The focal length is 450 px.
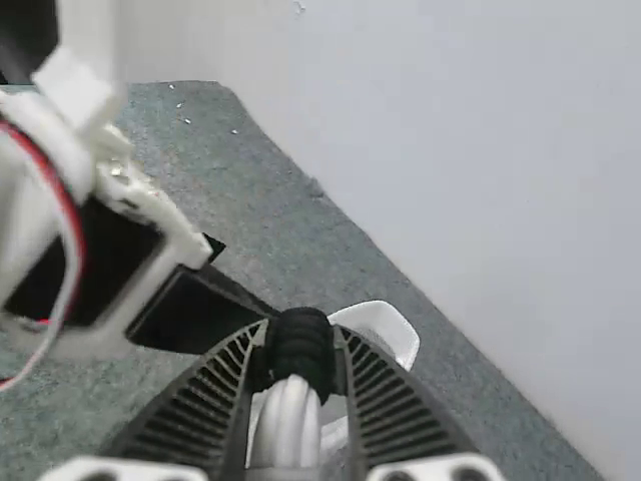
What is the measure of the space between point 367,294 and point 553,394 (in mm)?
221

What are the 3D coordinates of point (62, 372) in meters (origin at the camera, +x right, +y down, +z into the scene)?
(-0.201, 0.098, 0.339)

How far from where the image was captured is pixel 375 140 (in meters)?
0.559

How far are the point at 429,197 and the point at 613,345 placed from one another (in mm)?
234

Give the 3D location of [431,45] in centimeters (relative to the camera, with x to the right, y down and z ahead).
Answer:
(10.8, -21.0, 48.8)

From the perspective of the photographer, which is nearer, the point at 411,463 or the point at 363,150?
the point at 411,463

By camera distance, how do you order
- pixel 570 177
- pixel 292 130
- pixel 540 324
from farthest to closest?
pixel 292 130 → pixel 540 324 → pixel 570 177

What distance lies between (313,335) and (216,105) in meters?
0.634

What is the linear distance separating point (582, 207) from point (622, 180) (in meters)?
0.040

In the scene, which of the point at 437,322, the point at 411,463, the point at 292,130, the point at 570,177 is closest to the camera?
the point at 411,463

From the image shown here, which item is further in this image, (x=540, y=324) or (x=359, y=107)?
(x=359, y=107)

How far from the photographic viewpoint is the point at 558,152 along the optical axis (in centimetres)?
42.4

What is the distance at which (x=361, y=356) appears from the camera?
11.2 centimetres

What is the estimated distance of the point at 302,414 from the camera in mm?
104

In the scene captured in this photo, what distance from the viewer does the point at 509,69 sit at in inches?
17.30

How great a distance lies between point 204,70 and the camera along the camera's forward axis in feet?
2.461

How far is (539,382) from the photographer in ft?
1.595

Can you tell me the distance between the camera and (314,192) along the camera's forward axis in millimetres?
619

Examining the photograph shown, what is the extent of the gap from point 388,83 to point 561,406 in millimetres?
402

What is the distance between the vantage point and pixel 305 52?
0.601m

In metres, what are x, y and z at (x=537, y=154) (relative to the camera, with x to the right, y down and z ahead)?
(0.199, -0.083, 0.437)

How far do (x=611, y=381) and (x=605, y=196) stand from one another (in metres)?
0.179

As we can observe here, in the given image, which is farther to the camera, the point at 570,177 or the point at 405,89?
the point at 405,89
